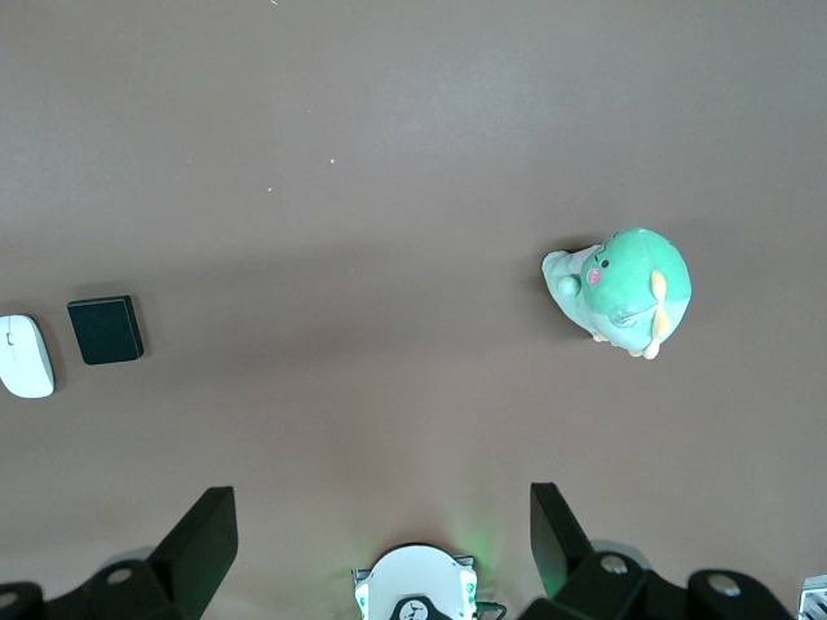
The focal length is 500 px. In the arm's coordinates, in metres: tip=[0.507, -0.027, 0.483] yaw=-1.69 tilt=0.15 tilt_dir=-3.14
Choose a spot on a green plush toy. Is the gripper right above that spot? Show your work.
Green plush toy: pixel (624, 289)
Where the gripper would land: (396, 257)
Error right in the image ≈ 0.220 m
Error up in the image ≈ -0.007 m
Image right, in the arm's axes = (cos(yaw), sin(yaw)) = (cos(-1.69), sin(-1.69)) = (-0.119, -0.993)
Image up, in the arm's axes = (-sin(yaw), cos(yaw)) = (0.993, -0.119)
Move = error right × image right + error up × image up = 0.220 × (-0.119, -0.993) + (-0.007) × (0.993, -0.119) = (-0.033, -0.218) m
Target = tip + move = (0.507, -0.027) + (-0.033, -0.218) = (0.474, -0.245) m
Distance to move = √((-0.033)² + (-0.218)²) = 0.220 m
Lined up (within 0.02 m)? 0.220 ≥ 0.02, so no
